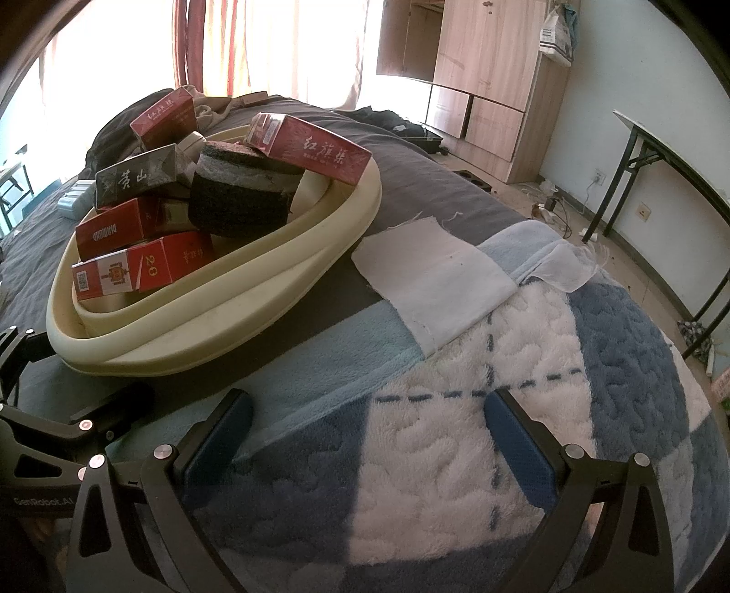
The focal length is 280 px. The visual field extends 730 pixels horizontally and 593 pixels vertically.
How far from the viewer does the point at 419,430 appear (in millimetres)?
96

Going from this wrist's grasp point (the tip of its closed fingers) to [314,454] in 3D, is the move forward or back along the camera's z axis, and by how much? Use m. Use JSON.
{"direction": "back", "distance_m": 0.039}

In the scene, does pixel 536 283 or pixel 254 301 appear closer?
pixel 254 301

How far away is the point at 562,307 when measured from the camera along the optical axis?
0.437ft

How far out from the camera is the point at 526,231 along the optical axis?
0.568 ft

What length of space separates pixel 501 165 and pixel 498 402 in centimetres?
168.4

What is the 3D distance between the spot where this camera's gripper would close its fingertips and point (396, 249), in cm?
7.5

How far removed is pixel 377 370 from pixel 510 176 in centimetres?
169.0

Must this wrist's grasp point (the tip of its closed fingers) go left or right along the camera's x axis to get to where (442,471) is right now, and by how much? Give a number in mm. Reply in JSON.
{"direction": "right", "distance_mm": 25}

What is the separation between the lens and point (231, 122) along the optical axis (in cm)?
39.0

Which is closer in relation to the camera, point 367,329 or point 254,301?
point 254,301

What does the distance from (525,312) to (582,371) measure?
45 mm

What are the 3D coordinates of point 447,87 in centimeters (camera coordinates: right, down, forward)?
(49.7, -136.3, 133.8)

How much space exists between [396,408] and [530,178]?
1929mm

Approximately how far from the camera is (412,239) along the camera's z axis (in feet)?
0.55

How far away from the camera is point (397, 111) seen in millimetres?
1729

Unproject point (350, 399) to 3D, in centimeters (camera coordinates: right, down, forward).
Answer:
(-0.7, 3.7, 10.4)

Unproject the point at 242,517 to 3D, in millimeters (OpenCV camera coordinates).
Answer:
(-45, 77, 73)

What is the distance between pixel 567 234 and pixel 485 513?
4.878 feet

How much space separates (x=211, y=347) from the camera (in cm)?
8.7

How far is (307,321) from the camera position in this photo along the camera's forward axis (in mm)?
128

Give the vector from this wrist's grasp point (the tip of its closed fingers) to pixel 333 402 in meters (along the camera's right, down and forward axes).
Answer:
(-0.014, 0.001, -0.026)

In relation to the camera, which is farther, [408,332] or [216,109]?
[216,109]

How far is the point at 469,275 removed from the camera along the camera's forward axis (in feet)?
0.48

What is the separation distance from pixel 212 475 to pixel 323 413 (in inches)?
1.90

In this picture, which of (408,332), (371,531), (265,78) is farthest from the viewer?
(265,78)

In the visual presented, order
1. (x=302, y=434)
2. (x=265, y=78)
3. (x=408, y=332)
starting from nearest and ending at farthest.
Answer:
(x=302, y=434) < (x=408, y=332) < (x=265, y=78)
